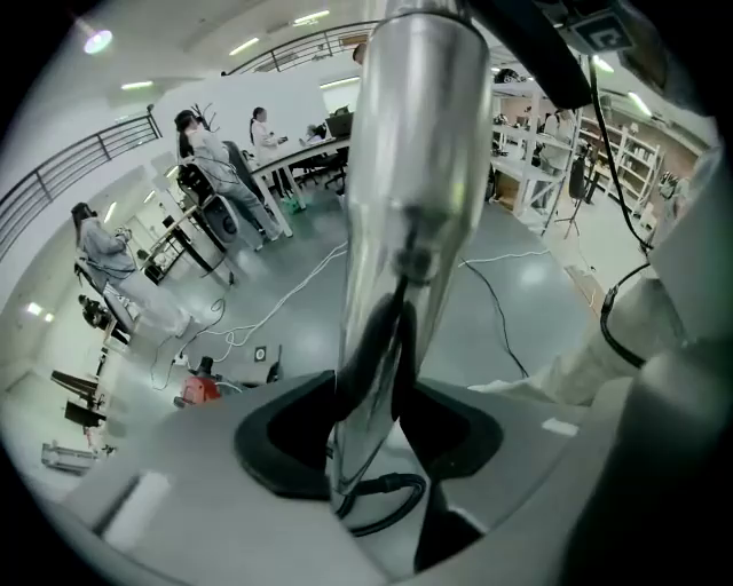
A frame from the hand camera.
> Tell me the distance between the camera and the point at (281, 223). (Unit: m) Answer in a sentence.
The z-distance from the camera to the point at (281, 223) is 1.63 m.
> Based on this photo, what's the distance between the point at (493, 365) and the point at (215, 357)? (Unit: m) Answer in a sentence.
The straight-line distance between the point at (493, 365) and the point at (215, 357) is 1.72 m.
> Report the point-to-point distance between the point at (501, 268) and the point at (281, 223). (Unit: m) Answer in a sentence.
The 3D distance between the point at (501, 268) and the point at (281, 223) comes to 1.96 m.
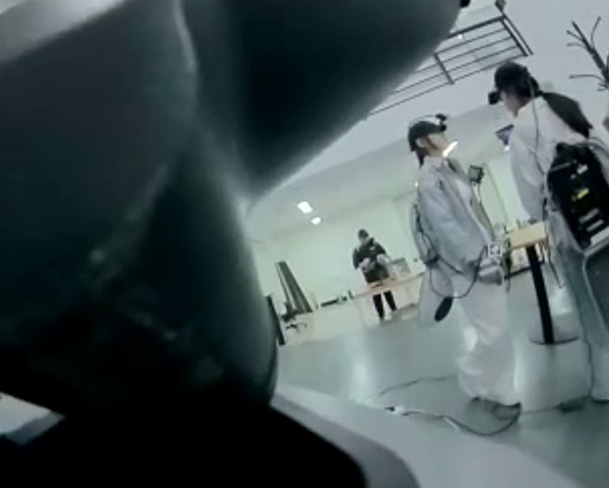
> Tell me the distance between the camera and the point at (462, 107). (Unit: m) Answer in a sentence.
The z-distance from the camera to the point at (462, 107) is 4.55 m.
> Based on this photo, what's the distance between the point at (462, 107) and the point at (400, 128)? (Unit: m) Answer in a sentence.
The straight-line distance between the point at (462, 107) and the point at (400, 128) is 1.04 m.
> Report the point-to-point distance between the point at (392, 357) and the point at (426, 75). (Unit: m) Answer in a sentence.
The 3D distance between the point at (392, 357) and the point at (426, 75) comes to 4.19 m.
